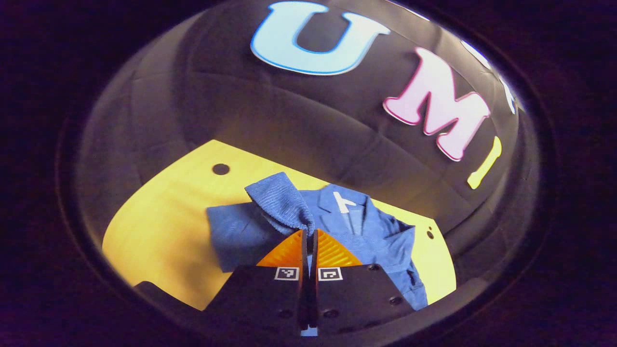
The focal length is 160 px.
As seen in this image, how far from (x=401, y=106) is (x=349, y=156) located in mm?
243

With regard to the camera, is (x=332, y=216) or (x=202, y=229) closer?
(x=202, y=229)

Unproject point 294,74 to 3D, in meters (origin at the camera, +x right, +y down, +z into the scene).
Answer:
(-0.033, -0.298, 0.306)

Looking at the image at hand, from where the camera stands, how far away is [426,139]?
1.131 ft

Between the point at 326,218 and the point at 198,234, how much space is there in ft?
0.978

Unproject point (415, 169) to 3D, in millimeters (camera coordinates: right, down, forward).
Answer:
(370, -35, 437)

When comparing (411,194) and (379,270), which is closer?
(379,270)

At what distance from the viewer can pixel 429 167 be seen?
1.354 feet

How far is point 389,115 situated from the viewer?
0.335 m

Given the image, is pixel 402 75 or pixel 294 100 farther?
pixel 294 100

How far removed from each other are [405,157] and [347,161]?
0.647 feet

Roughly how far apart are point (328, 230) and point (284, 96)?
0.404 m

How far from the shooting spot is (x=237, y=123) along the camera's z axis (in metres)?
0.465

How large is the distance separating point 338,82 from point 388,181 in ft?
1.346

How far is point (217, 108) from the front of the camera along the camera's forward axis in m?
0.416

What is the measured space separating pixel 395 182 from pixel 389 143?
18.8 cm

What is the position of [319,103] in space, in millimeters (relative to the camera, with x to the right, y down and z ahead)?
(31, -223, 363)

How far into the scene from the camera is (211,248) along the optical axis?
228 mm

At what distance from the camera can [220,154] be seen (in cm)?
48.4

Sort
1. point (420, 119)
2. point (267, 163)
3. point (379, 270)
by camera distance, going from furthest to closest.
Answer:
1. point (267, 163)
2. point (420, 119)
3. point (379, 270)

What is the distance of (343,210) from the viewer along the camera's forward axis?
419mm

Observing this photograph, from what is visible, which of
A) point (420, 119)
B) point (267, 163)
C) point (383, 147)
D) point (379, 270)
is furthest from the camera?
point (267, 163)

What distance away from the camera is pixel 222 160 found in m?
0.464
